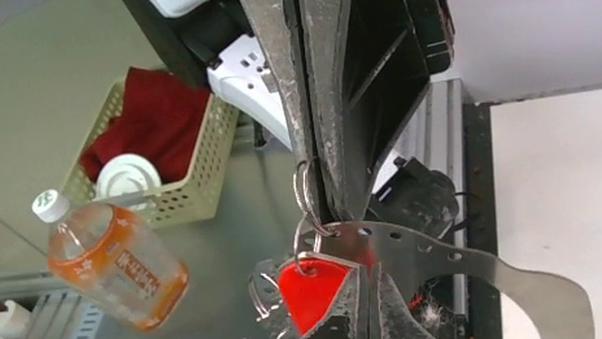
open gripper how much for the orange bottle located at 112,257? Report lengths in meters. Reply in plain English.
The width of the orange bottle located at 112,257 is 0.097 m.
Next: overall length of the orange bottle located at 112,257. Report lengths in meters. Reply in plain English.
The longest side of the orange bottle located at 112,257 is approximately 0.195 m.
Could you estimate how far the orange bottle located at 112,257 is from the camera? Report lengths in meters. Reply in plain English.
The range from the camera to the orange bottle located at 112,257 is 0.584 m.
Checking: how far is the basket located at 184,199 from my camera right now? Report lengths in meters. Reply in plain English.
The basket located at 184,199 is at a depth of 0.731 m.
